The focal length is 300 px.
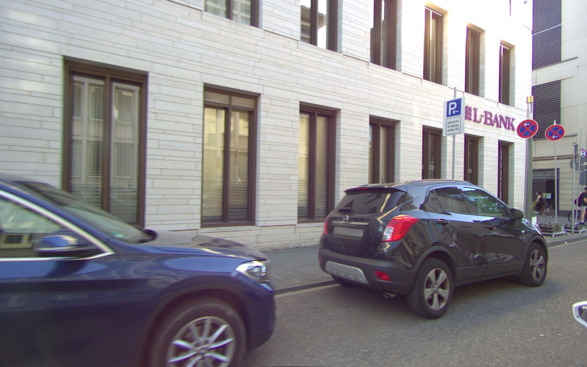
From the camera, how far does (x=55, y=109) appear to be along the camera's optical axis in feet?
16.9

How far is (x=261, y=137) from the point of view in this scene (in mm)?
7101

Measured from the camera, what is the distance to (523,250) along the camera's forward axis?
477 cm

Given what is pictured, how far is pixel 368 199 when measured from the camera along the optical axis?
13.0 ft

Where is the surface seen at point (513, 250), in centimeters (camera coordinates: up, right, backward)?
(-94, 330, -456)

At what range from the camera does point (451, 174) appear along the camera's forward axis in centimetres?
1096

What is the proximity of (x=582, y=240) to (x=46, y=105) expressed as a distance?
570 inches

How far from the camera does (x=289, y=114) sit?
7.53 meters

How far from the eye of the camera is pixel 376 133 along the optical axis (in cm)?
943

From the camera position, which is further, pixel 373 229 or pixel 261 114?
pixel 261 114

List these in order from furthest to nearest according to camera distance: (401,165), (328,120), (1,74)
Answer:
1. (401,165)
2. (328,120)
3. (1,74)

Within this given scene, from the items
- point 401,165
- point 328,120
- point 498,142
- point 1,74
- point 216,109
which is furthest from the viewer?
point 498,142

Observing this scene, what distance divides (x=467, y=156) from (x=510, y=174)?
2605 millimetres

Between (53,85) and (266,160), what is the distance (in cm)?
413

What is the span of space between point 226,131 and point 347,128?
342 centimetres

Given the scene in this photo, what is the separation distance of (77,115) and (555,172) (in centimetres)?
2887

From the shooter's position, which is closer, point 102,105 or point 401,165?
point 102,105

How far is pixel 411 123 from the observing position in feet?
32.3

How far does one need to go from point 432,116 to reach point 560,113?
1928cm

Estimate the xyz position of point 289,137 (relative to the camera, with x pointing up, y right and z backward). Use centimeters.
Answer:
(114, -16, -748)

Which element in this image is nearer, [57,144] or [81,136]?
[57,144]

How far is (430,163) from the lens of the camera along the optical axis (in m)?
11.1

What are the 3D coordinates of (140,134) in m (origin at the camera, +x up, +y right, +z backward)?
(0.98, -3.11, -6.02)
